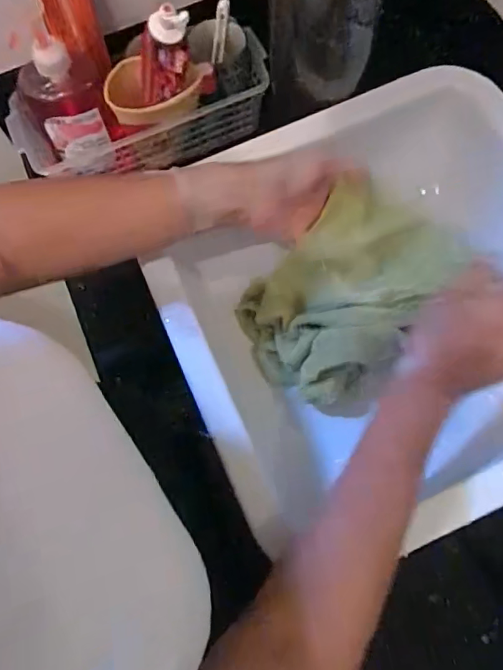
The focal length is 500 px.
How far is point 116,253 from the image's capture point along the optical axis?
41.7cm

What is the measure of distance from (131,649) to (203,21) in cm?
62.3

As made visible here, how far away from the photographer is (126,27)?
0.59m

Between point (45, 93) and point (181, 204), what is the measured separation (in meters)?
0.24

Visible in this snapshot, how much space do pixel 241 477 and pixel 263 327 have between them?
0.17 m

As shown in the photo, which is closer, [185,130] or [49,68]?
[49,68]

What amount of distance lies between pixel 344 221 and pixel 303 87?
0.17m

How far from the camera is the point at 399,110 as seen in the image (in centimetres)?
49.4

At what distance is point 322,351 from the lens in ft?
1.59

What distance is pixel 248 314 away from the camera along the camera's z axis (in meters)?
0.53

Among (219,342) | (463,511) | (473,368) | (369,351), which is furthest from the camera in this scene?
(219,342)

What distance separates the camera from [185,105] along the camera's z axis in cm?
57.4

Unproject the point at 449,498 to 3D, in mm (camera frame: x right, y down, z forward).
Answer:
(152, 126, 384)

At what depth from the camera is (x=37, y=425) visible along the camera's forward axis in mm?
242

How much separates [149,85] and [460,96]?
12.67 inches

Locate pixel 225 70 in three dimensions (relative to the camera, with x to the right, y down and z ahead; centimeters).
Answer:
(-3.1, -31.4, 59.2)

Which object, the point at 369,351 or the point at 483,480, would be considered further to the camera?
the point at 369,351

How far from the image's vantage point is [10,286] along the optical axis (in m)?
0.39

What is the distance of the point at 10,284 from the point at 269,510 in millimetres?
269

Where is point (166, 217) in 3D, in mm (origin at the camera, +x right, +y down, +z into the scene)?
(-70, -97, 412)

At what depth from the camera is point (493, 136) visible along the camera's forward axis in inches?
19.21

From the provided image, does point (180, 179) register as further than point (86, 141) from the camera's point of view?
No

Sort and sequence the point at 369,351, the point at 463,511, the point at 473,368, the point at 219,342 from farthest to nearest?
1. the point at 219,342
2. the point at 369,351
3. the point at 473,368
4. the point at 463,511
